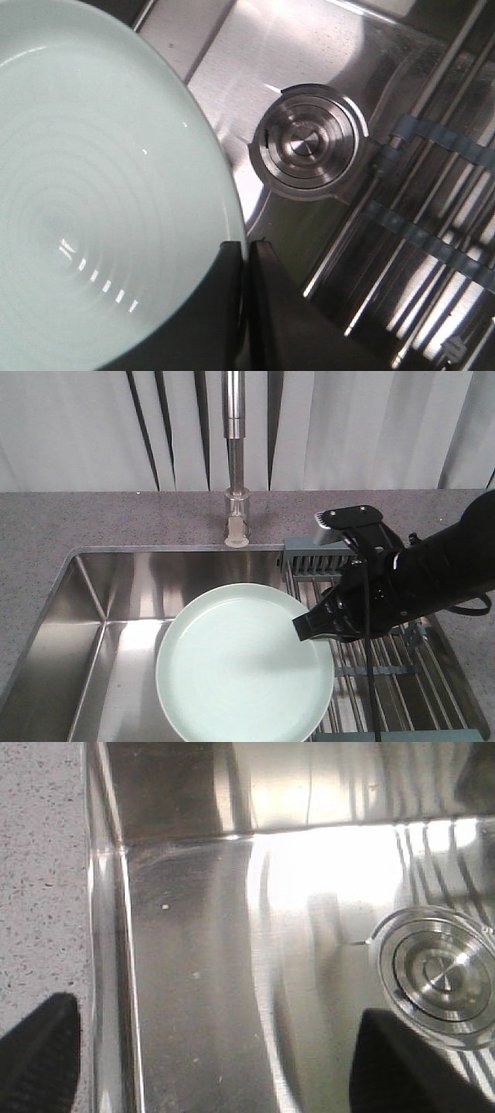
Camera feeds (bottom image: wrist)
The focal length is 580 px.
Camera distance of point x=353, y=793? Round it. ~54 centimetres
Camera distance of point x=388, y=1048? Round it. ~10 centimetres
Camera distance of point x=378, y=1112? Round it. ~11 centimetres
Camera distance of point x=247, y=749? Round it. ~47 centimetres
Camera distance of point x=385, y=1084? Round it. ~10 centimetres
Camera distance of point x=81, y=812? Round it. ~32 centimetres
